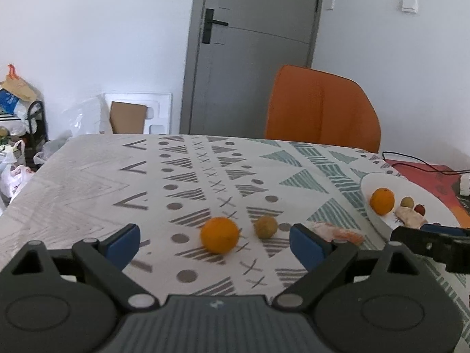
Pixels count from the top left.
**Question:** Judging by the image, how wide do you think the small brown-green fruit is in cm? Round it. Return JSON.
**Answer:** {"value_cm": 3}

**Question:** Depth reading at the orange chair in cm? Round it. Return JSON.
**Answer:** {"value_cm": 81}

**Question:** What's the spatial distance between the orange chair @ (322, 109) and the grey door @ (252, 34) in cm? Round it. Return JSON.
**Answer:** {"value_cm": 97}

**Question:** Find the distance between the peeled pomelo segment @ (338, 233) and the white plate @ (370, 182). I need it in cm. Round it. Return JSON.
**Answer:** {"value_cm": 15}

